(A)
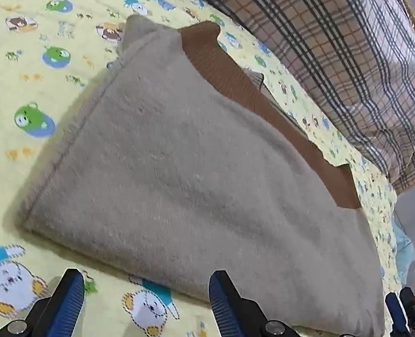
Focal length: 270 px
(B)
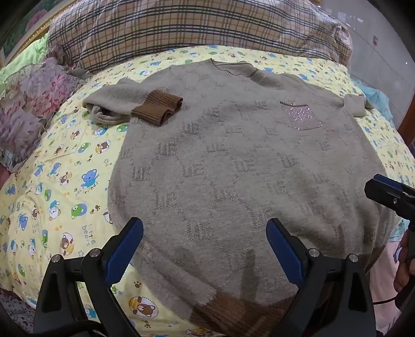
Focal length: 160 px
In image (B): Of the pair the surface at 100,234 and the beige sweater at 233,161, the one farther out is the beige sweater at 233,161.
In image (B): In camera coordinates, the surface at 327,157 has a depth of 0.203 m.
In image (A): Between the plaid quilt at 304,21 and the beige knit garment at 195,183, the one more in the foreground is the beige knit garment.
